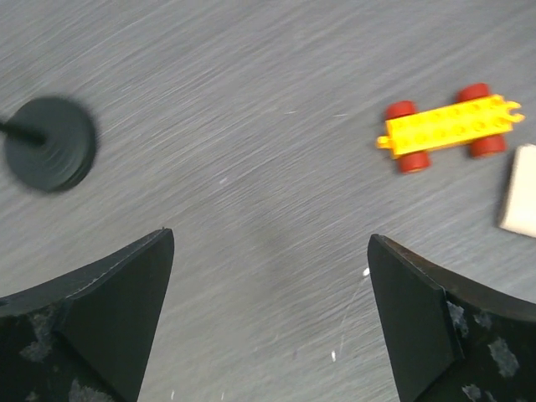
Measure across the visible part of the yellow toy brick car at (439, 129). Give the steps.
True span ~ 11.3 cm
Opposite edges: (376, 144), (510, 113)
Span in the image = sqrt((510 - 376)**2 + (144 - 113)**2) = 138 px
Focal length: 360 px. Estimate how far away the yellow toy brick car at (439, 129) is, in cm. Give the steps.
Depth = focal length * true span / span in the image = 360 * 11.3 / 138 = 29.5 cm
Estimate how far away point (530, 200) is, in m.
0.304
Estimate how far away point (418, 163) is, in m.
0.315
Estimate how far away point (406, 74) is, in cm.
34.9
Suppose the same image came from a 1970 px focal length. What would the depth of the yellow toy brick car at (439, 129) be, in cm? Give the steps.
Depth = focal length * true span / span in the image = 1970 * 11.3 / 138 = 161.3 cm
